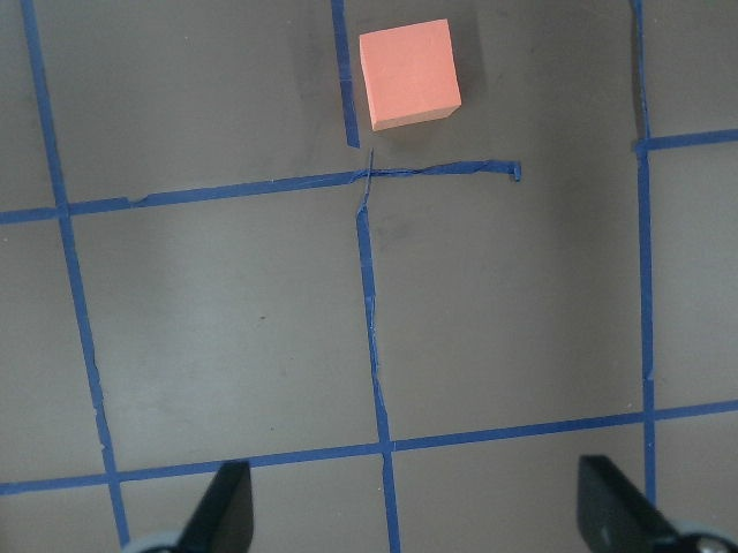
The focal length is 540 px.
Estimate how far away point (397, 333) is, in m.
0.456
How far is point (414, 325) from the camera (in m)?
0.456
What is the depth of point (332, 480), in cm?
47.6
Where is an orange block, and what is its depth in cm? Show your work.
Location: (409, 75)
Edges: (365, 82), (454, 67)
Span in pixels = √((454 - 365)² + (82 - 67)²) = 90 px
Physical span ≈ 6.2 cm
Distance from the camera = focal length × physical span / span in pixels = 540 × 6.2 / 90 = 37.2 cm
